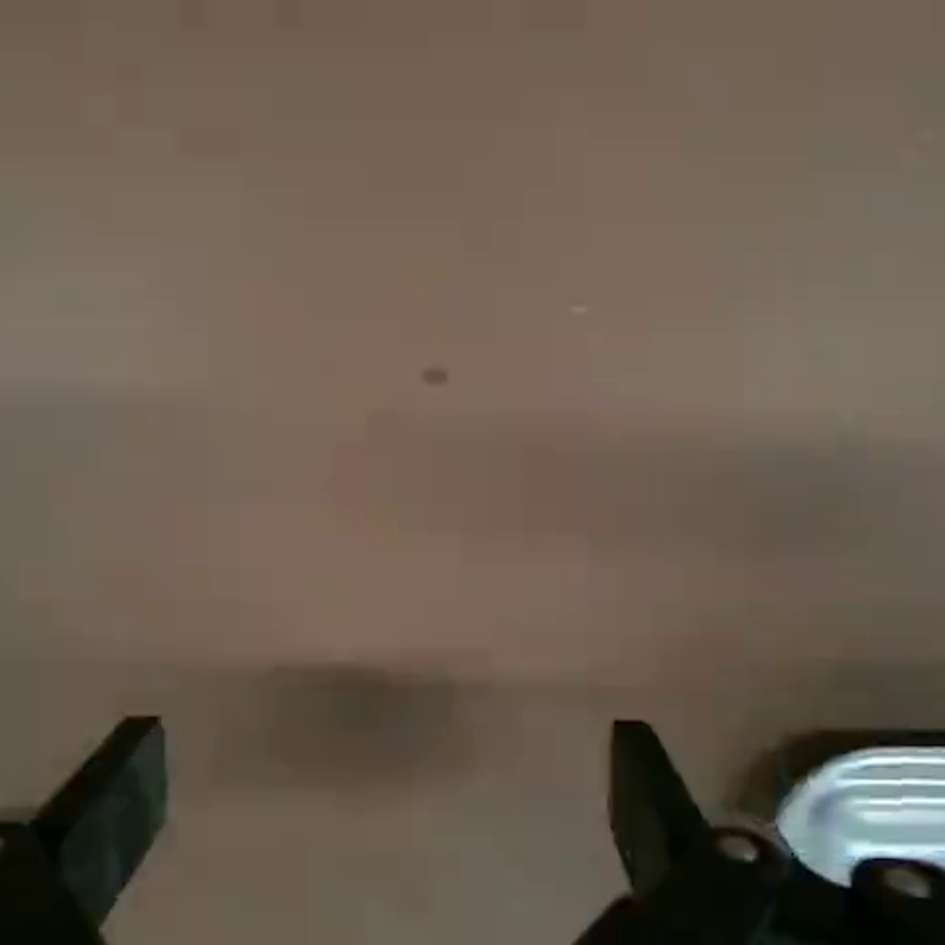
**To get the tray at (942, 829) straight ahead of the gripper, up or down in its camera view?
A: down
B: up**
A

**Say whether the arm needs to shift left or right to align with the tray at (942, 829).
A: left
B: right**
B

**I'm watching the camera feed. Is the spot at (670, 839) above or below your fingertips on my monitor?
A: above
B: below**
B

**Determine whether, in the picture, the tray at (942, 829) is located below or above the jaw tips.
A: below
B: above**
A

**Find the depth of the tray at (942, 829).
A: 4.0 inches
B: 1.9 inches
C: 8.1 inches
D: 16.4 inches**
C

